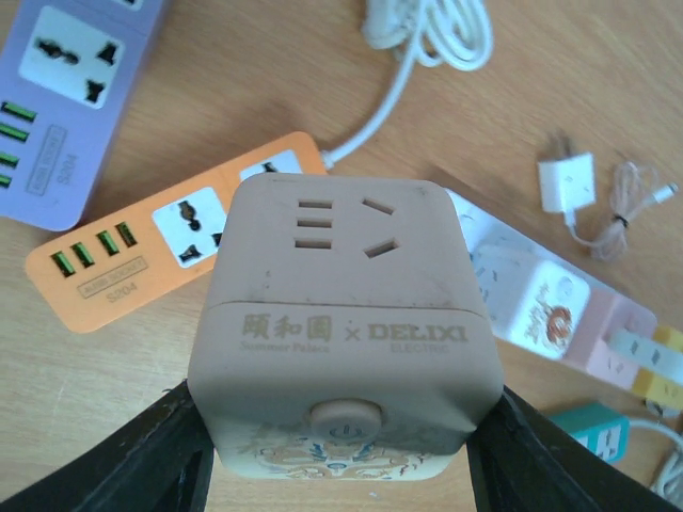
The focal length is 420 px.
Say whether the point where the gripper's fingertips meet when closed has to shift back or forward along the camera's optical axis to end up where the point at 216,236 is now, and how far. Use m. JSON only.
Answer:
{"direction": "forward", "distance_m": 0.130}

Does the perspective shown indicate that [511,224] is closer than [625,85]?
Yes

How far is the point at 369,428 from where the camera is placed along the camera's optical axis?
76 mm

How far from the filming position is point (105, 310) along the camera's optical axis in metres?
0.209

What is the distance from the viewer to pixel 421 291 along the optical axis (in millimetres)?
81

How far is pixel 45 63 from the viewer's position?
0.183 metres

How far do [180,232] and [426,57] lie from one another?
0.652 feet

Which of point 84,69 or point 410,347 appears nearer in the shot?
point 410,347

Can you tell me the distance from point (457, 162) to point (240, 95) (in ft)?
0.549

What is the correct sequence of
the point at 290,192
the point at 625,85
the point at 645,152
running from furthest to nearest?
the point at 645,152
the point at 625,85
the point at 290,192

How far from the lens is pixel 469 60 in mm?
289

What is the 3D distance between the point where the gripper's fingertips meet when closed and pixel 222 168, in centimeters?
16.0

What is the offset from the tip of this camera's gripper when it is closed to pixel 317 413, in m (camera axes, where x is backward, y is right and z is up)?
(0.023, -0.004, 0.006)

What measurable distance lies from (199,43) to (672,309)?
55.2 centimetres

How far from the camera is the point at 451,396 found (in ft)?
0.236

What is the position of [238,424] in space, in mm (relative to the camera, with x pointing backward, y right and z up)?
(-75, -18, -31)

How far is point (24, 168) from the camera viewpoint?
18.6 centimetres

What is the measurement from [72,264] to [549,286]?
0.860ft

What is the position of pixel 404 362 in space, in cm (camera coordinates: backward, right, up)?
(-7.1, 1.1, -1.9)

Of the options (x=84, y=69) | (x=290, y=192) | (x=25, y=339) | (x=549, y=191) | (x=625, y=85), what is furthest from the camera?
(x=625, y=85)

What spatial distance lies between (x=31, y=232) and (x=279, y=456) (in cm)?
20.4

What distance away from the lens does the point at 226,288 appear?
0.079m

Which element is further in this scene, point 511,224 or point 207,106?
point 511,224

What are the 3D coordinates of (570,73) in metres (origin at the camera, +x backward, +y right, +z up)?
(-0.352, 0.198, 0.153)

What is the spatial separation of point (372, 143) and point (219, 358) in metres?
0.242

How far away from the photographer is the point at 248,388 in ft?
0.225

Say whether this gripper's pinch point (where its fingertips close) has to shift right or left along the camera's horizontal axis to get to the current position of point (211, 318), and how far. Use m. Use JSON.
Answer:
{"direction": "left", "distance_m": 0.023}
